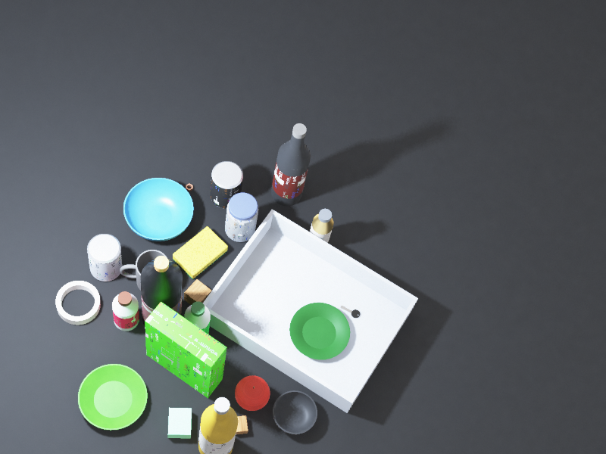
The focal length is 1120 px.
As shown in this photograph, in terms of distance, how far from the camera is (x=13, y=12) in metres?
2.883

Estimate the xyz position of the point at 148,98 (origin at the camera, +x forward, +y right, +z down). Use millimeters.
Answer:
(2814, -389, -322)

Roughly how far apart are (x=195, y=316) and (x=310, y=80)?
0.777 m

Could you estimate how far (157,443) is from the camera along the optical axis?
7.992ft

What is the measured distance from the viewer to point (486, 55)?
9.806 ft

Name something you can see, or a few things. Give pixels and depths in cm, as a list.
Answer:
- jar (241,217): 255.5 cm
- can (225,182): 261.0 cm

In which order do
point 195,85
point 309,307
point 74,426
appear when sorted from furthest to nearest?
1. point 195,85
2. point 309,307
3. point 74,426

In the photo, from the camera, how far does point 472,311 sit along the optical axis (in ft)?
8.716

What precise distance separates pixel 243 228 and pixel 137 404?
46.8 cm

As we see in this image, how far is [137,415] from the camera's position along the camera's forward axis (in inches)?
95.92

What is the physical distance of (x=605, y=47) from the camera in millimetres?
3045

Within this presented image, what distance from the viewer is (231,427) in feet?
7.411

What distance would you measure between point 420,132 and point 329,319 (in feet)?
1.898

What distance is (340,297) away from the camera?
8.632 feet

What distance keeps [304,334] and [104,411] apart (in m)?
0.483

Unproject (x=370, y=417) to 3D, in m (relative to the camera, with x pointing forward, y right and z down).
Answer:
(2.515, 0.150, 0.428)

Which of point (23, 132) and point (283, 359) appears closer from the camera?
point (283, 359)

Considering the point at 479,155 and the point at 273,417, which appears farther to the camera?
the point at 479,155
